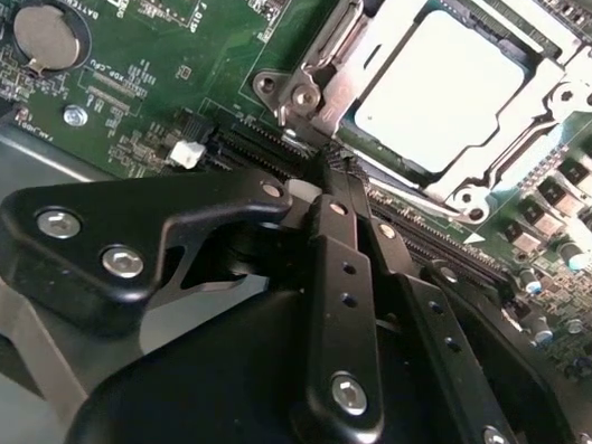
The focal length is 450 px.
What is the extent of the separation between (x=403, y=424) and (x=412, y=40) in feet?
0.346

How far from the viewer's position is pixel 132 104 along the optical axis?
15.3 cm

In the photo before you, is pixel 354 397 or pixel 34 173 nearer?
pixel 354 397

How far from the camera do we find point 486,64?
0.131m

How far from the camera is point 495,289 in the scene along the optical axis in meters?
0.188

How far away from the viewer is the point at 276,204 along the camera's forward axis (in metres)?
0.108

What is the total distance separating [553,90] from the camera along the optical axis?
0.138m

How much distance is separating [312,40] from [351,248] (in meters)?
0.072

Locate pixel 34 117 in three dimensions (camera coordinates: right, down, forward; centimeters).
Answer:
(-9.4, -3.7, 15.8)

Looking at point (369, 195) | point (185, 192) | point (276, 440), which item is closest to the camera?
point (276, 440)

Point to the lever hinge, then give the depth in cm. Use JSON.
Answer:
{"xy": [292, 115], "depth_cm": 15.0}

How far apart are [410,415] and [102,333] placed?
5.1 centimetres

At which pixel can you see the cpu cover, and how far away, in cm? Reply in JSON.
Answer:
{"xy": [528, 131], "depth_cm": 14.8}

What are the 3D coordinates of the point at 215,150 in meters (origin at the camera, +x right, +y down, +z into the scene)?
(-0.027, -0.024, 0.150)

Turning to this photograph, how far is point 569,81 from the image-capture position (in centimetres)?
13.7

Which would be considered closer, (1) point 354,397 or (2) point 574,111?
(1) point 354,397

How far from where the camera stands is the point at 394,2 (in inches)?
4.87

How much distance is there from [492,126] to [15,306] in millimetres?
140

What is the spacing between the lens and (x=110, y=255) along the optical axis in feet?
0.233
